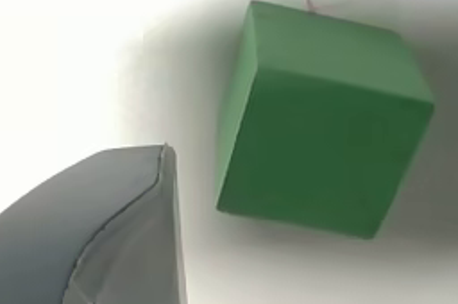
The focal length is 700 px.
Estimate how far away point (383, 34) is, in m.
0.175
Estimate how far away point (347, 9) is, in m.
0.177
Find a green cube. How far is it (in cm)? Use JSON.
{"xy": [319, 117], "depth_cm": 15.2}
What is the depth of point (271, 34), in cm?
16.1
